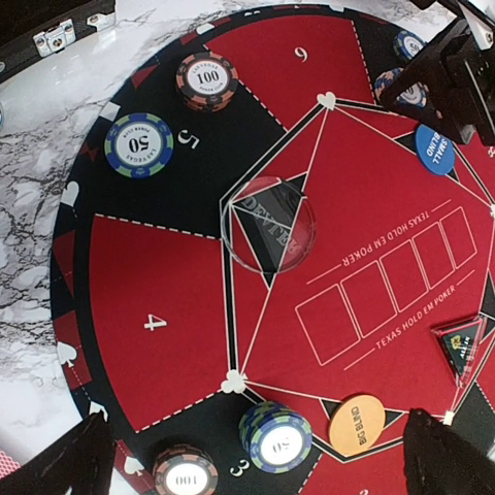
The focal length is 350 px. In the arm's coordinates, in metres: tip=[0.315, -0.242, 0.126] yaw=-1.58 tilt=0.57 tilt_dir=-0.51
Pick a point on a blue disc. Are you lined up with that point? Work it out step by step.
Blue disc: pixel (436, 152)
Going straight down, the gripper lands at: (201, 355)
Error right in the picture ≈ 0.199 m
Error up in the picture ≈ 0.150 m
Picture right, in the arm's axes = (cos(yaw), sin(yaw)) = (cos(-1.58), sin(-1.58)) = (-0.009, -1.000)
Picture up, in the arm's axes = (-sin(yaw), cos(yaw)) = (1.000, -0.009)
Move = error right * picture right + error up * picture up = 0.199 * (-0.009, -1.000) + 0.150 * (1.000, -0.009) = (0.148, -0.200) m
Goal = tip + move = (0.315, -0.242) + (0.148, -0.200) = (0.463, -0.442) m
Length of the move = sqrt(0.148^2 + (-0.200)^2) = 0.249 m
Lined up (within 0.02 m)? 0.249 >= 0.02, so no
